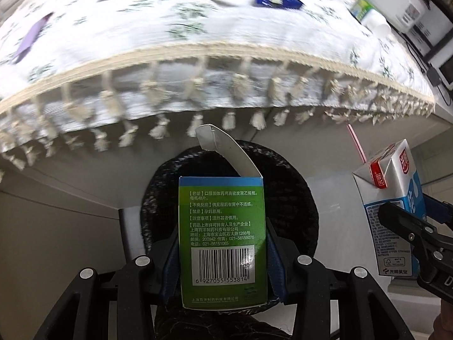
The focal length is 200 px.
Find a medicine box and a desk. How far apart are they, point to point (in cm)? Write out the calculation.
Medicine box: at (222, 242), depth ≈ 9.5 cm
Desk: at (192, 65), depth ≈ 10.7 cm
Difference across the image ≈ 10.5 cm
Depth difference = 10.7 − 9.5 = 1.2 cm
Straight-line distance = √(difference across the image² + depth difference²) = √(10.5² + 1.2²) = 10.6 cm
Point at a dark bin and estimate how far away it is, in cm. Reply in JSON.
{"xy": [284, 192], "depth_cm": 35.5}
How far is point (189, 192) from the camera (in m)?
0.100
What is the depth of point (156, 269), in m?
0.073
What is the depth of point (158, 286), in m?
0.064
